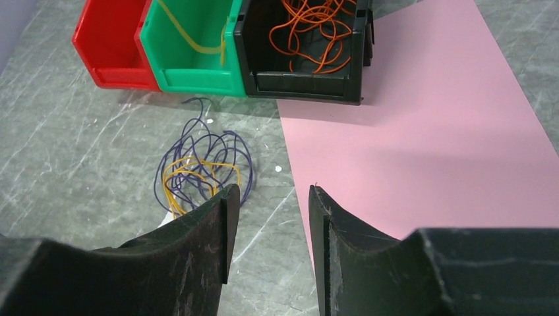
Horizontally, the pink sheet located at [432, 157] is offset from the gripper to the right.
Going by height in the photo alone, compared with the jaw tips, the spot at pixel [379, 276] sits lower.
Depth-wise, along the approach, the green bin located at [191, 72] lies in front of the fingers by 19.6 cm.
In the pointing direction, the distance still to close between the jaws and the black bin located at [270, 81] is 16.0 cm.
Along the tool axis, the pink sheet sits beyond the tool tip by 8.4 cm.
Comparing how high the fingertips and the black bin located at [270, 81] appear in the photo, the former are lower.
